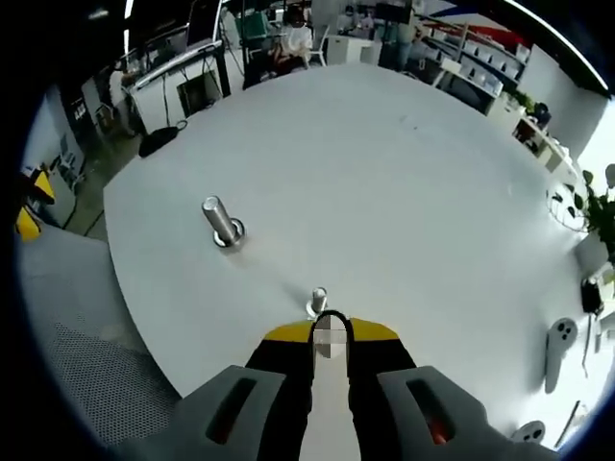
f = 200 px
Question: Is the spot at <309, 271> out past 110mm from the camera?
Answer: Yep

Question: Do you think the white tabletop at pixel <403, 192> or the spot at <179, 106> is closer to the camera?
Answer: The white tabletop at pixel <403, 192>

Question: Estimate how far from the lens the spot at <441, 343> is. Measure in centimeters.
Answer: 16.1cm

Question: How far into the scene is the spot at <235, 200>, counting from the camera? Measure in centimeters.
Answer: 24.3cm

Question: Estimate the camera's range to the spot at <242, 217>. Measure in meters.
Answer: 0.229m

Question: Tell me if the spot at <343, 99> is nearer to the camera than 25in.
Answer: Yep

